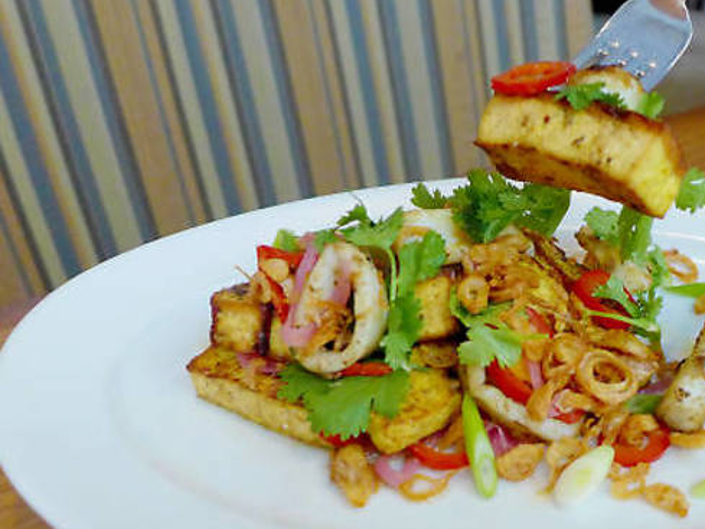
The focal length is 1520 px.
1. I'm curious how wide the grilled squid piece @ (335, 310) is.
(A) 5.3 cm
(B) 3.7 cm
(C) 2.6 cm
(C)
2. Could you tell me whether the golden brown tofu @ (584, 149) would fit into a gap 4 cm wide?
(A) No
(B) Yes
(B)
3. What is the true length of the golden brown tofu @ (584, 149), not its size in pixels?
(A) 10.5 cm
(B) 18.0 cm
(C) 6.1 cm
(C)
4. So how long's the grilled squid piece @ (335, 310)?
(A) 1.9 cm
(B) 3.8 cm
(B)
